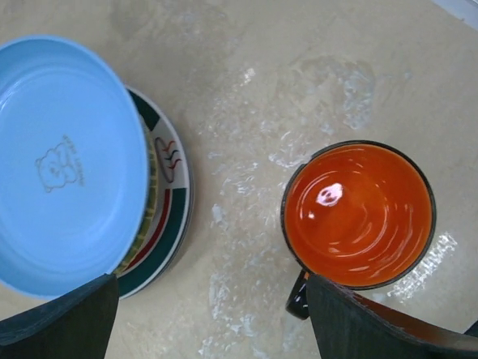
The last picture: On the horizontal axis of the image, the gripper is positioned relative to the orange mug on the left.
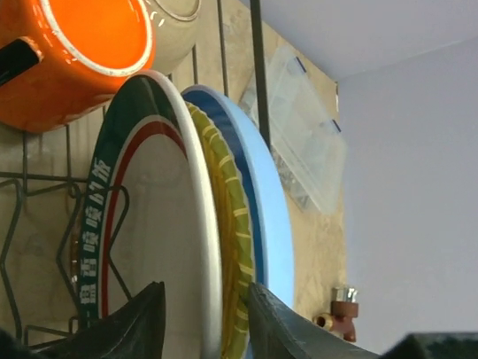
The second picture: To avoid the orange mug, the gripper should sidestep right.
